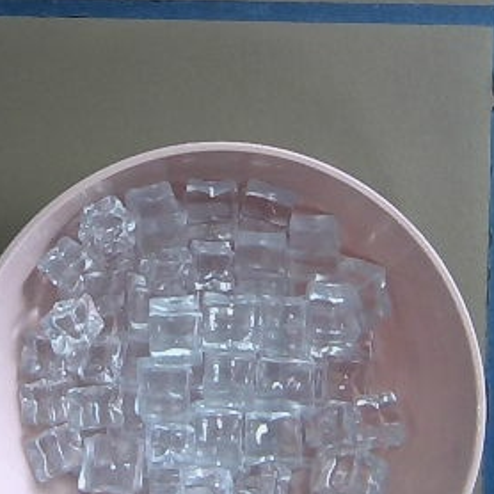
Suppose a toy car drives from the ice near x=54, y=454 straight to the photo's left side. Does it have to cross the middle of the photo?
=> no
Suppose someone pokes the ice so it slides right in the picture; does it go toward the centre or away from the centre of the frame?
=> toward the centre
